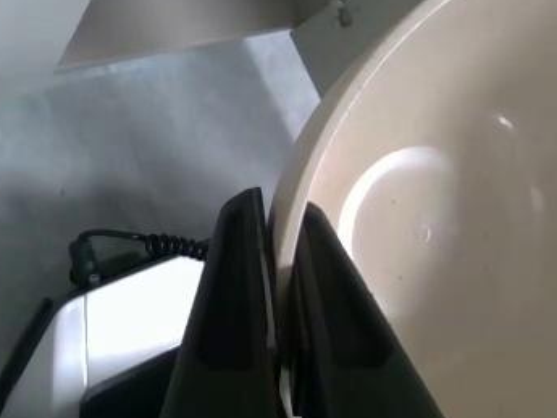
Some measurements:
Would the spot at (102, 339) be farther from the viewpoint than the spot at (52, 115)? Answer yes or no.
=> no
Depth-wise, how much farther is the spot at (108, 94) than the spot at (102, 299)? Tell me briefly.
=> Close to 26.5cm.
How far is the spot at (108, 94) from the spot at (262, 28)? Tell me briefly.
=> Estimated: 24.2cm.
